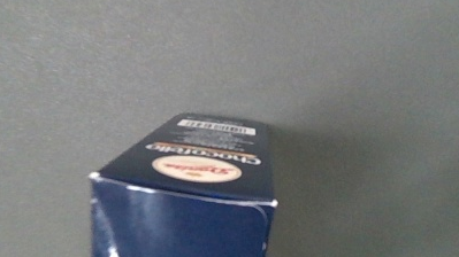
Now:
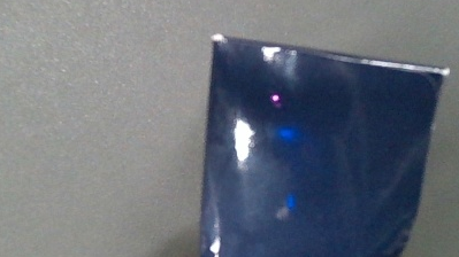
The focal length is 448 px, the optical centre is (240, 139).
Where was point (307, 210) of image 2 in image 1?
moved
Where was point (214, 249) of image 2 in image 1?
moved
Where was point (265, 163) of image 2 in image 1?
moved
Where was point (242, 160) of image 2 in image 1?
moved
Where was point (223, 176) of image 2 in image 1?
moved
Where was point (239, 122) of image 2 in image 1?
moved
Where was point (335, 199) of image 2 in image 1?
moved
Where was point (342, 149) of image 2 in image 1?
moved
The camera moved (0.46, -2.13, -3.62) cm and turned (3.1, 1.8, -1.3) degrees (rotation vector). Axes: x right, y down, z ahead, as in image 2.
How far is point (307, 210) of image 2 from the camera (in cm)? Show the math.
Same point in image 1: it moved, so can't triangulate
Estimated depth ≈ 8.7 cm
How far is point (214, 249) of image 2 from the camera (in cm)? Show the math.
Same point in image 1: it moved, so can't triangulate
Estimated depth ≈ 9.2 cm
